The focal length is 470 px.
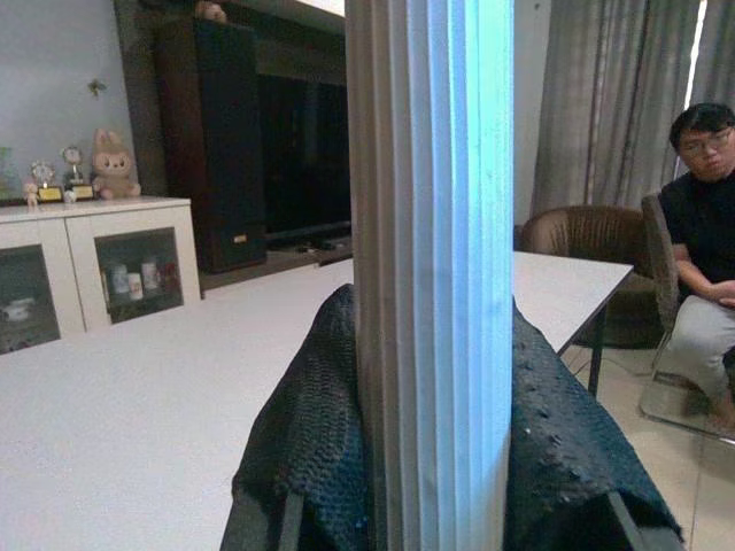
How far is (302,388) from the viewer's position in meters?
0.066

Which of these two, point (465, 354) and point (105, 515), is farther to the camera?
point (105, 515)

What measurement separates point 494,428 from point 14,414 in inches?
27.46

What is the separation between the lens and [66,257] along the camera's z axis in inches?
43.77

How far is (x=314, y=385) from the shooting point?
6.7 cm

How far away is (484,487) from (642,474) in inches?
0.75

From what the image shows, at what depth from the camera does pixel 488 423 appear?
0.061m

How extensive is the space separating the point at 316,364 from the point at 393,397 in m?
0.014

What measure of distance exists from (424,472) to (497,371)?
0.017 meters

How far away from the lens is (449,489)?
0.199ft

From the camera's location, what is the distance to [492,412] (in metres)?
0.061

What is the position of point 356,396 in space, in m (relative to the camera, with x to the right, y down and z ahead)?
(-0.003, 0.018, 0.067)

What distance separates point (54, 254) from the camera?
3.580 feet

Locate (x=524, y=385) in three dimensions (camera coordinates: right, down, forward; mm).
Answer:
(21, 16, 66)

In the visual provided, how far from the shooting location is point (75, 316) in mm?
1140

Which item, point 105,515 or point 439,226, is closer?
point 439,226

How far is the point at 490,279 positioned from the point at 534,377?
0.017 metres

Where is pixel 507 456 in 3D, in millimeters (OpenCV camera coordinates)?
(18, 25, 63)

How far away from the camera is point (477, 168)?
6.0cm
